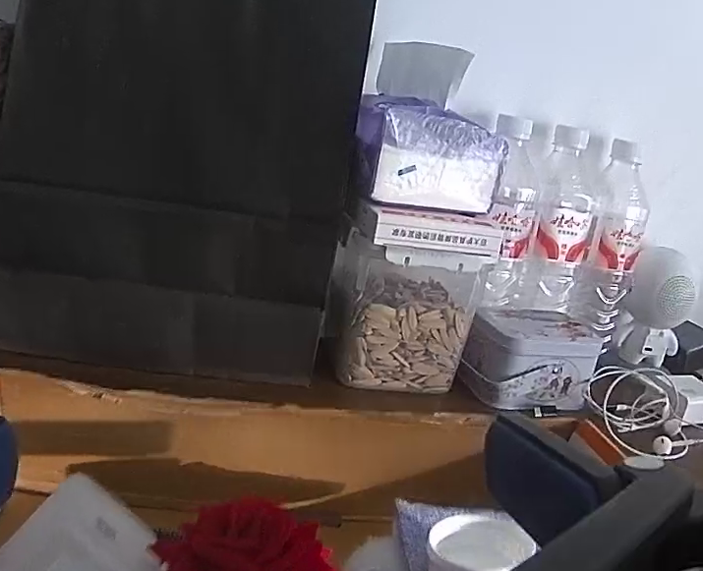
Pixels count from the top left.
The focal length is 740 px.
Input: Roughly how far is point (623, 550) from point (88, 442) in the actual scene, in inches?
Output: 12.7 inches
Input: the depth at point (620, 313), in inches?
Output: 28.3 inches
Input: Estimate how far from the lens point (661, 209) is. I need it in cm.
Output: 72.5 centimetres
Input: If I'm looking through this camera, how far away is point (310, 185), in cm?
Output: 51.8 centimetres
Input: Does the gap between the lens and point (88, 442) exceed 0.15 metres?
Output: yes
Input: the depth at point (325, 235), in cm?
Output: 53.0 centimetres
